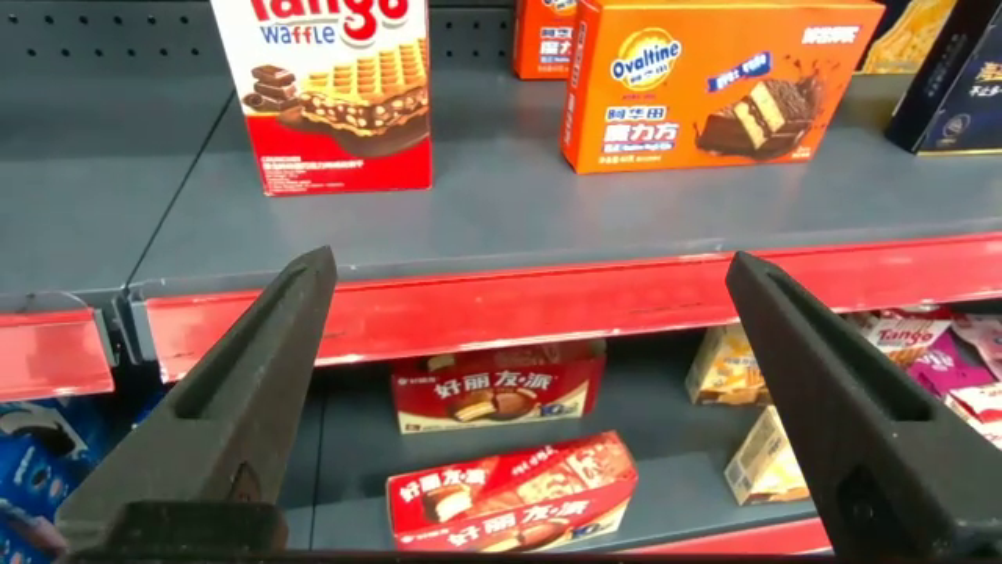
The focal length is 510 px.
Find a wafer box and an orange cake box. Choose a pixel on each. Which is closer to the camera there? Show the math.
Wafer box: at (329, 55), depth ≈ 25.2 cm
Orange cake box: at (708, 83), depth ≈ 30.0 cm
Compare the depths: 25.2 < 30.0
Answer: wafer box
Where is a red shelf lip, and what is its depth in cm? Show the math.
Pixel: (54, 361)
Opposite edges: (50, 311), (57, 396)
Size in the image = √((57 − 50)² + (396 − 311)²) = 85 px
Physical size ≈ 4.1 cm
Depth = focal length × physical size ÷ size in the image = 510 × 4.1 ÷ 85 = 24.6 cm
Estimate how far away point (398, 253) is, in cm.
25.7
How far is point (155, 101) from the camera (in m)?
0.415
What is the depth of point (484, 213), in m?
0.288
